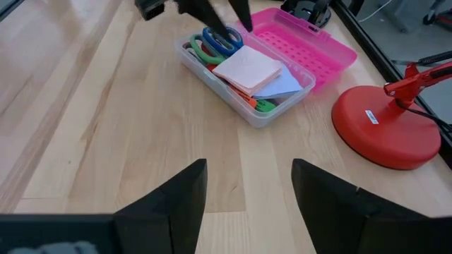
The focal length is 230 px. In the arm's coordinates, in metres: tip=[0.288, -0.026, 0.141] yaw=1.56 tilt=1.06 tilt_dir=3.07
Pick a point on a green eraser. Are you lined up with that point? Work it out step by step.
Green eraser: at (264, 106)
Spot straight below the gripper: (223, 245)
Offset right in the picture ≈ 0.051 m
Offset up in the picture ≈ 0.167 m
Picture right, in the arm's axes = (cos(yaw), sin(yaw)) = (cos(1.56), sin(1.56)) = (0.011, 1.000)
Picture up, in the arm's axes = (-sin(yaw), cos(yaw)) = (-1.000, 0.011)
Move = offset right × picture right + offset up × picture up = 0.051 × (0.011, 1.000) + 0.167 × (-1.000, 0.011) = (-0.166, 0.053) m
Goal = tip + move = (0.288, -0.026) + (-0.166, 0.053) = (0.122, 0.027) m
Distance to move = √((-0.166)² + 0.053²) = 0.174 m
Lined up (within 0.02 m)? 0.174 ≥ 0.02, so no
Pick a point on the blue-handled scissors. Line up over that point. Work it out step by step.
Blue-handled scissors: at (223, 49)
Spot straight below the gripper: (223, 245)
Offset right in the picture ≈ -0.007 m
Offset up in the picture ≈ 0.276 m
Picture right, in the arm's axes = (cos(yaw), sin(yaw)) = (cos(1.56), sin(1.56)) = (0.011, 1.000)
Picture up, in the arm's axes = (-sin(yaw), cos(yaw)) = (-1.000, 0.011)
Move = offset right × picture right + offset up × picture up = -0.007 × (0.011, 1.000) + 0.276 × (-1.000, 0.011) = (-0.276, -0.004) m
Goal = tip + move = (0.288, -0.026) + (-0.276, -0.004) = (0.012, -0.030) m
Distance to move = √((-0.276)² + (-0.004)²) = 0.276 m
Lined up already (within 0.02 m)? 0.276 ≥ 0.02, so no
